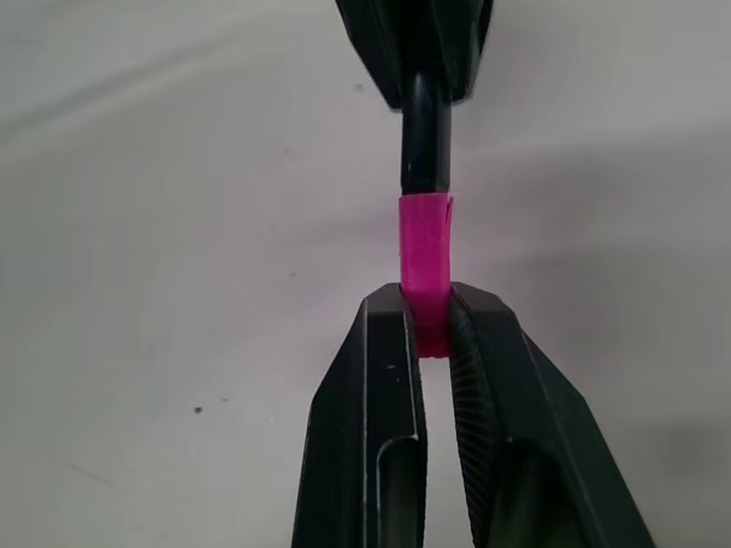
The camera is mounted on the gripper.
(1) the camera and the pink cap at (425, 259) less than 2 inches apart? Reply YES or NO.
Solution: NO.
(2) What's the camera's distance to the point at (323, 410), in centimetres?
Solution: 6.5 centimetres.
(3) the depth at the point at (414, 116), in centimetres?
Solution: 9.7 centimetres.
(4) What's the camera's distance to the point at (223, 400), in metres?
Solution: 0.166 metres.
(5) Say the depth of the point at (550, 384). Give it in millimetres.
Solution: 66 millimetres.
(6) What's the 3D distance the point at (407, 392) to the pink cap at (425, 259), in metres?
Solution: 0.035 metres.
